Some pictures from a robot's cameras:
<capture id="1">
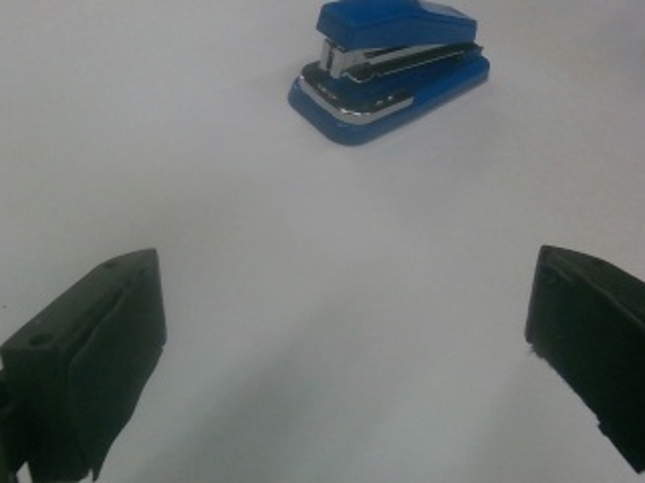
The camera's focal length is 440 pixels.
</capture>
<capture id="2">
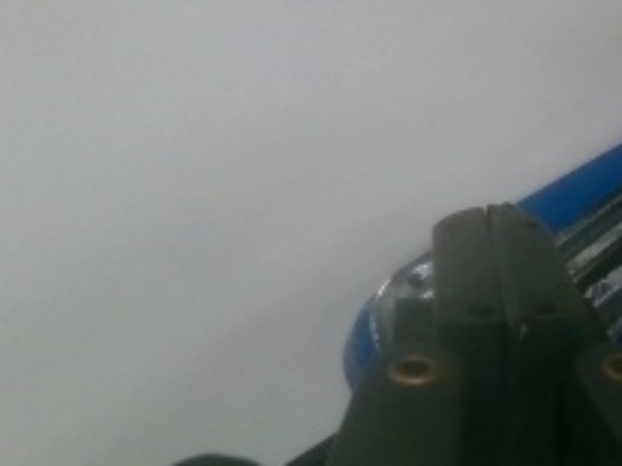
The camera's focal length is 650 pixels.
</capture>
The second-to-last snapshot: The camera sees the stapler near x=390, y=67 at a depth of twenty-four centimetres.
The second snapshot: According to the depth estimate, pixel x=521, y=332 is seven centimetres from the camera.
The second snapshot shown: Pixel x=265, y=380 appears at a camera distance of fourteen centimetres.
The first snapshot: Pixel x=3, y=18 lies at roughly twenty-six centimetres from the camera.
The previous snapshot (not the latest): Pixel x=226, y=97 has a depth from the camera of twenty-five centimetres.
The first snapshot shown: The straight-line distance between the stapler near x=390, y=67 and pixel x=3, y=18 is twenty-four centimetres.
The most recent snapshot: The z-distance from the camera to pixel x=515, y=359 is seven centimetres.
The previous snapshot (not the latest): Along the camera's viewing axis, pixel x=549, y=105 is twenty-nine centimetres out.
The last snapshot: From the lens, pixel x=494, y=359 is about seven centimetres away.
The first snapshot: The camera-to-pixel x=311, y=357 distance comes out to sixteen centimetres.
